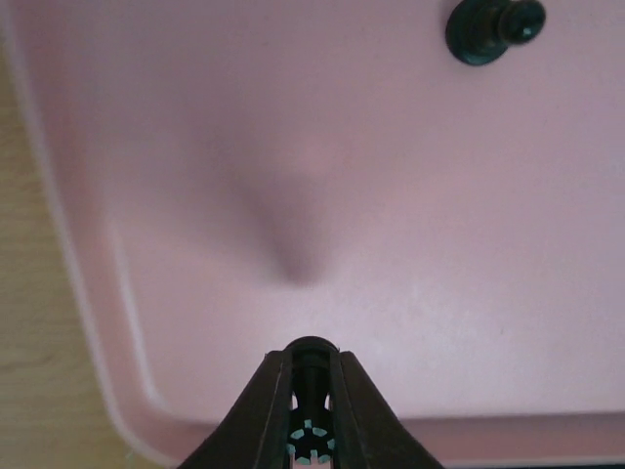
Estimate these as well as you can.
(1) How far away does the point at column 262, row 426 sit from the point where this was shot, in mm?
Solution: 58 mm
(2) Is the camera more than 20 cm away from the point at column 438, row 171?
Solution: no
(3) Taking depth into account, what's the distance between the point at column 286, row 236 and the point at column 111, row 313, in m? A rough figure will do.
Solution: 0.06 m
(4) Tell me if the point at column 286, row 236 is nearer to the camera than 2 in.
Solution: no
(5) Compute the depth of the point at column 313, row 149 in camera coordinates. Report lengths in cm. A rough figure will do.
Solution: 10 cm
